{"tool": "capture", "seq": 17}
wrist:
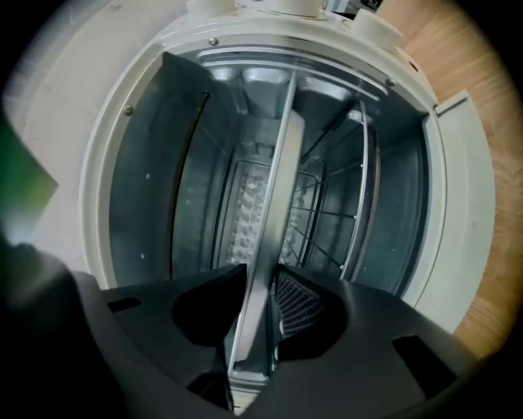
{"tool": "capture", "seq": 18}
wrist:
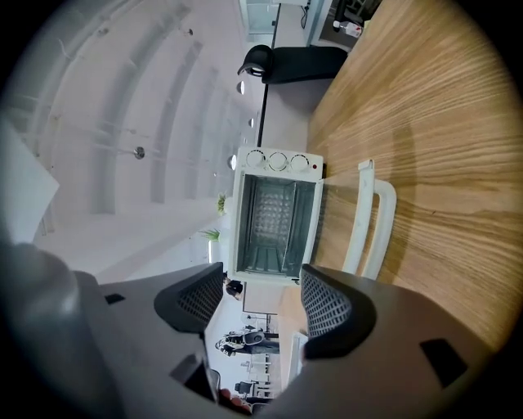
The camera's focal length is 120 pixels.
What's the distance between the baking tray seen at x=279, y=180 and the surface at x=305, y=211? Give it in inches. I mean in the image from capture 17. That's roughly 7.7 inches.
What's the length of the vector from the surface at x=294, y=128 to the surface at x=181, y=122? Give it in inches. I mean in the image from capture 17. Approximately 4.6 inches.
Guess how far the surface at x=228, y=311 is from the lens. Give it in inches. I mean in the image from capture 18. 183.1 inches or so.
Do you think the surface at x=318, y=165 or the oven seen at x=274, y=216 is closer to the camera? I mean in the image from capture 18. The surface at x=318, y=165 is nearer.
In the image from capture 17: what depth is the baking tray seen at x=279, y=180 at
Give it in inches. Maybe 3.4 inches.
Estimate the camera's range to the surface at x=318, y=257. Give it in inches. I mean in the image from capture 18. Approximately 12.8 inches.
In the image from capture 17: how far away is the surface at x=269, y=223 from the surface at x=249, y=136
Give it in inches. 5.6 inches
